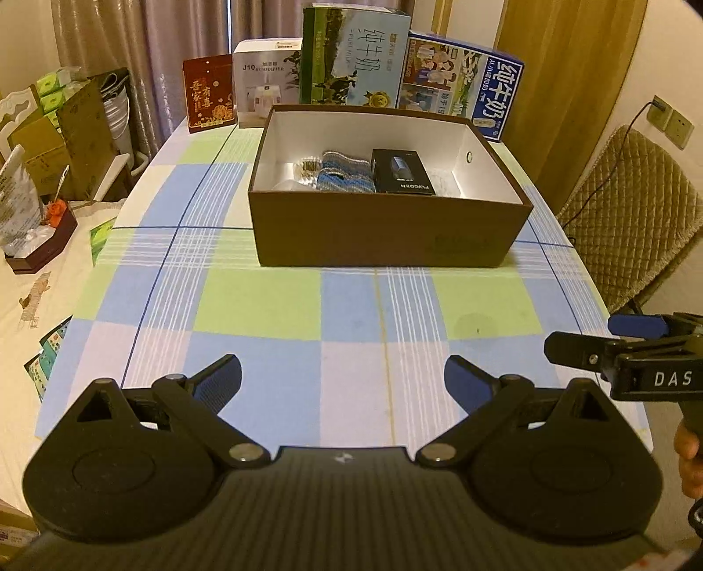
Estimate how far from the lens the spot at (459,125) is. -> approximately 50.9 centimeters
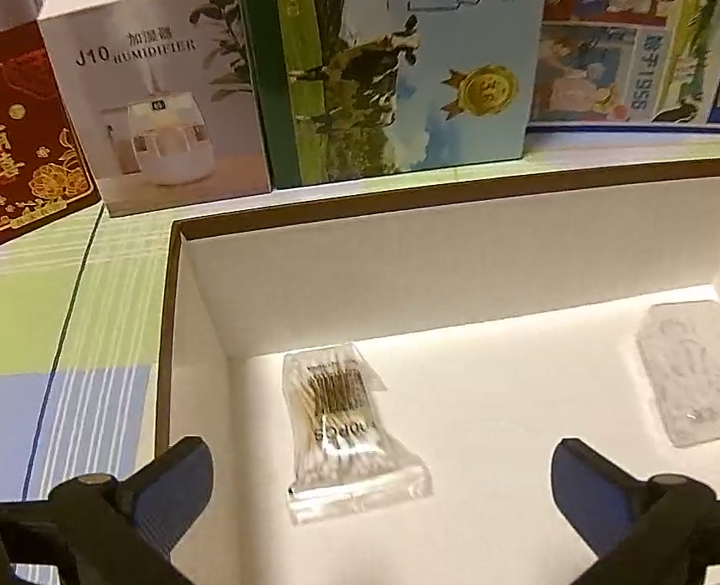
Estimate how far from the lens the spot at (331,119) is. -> approximately 43.6 centimeters
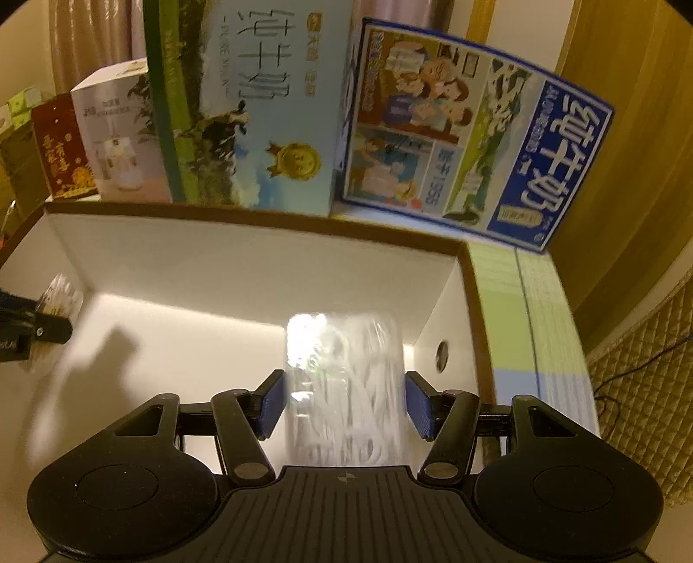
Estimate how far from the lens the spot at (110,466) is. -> approximately 4.7 centimeters
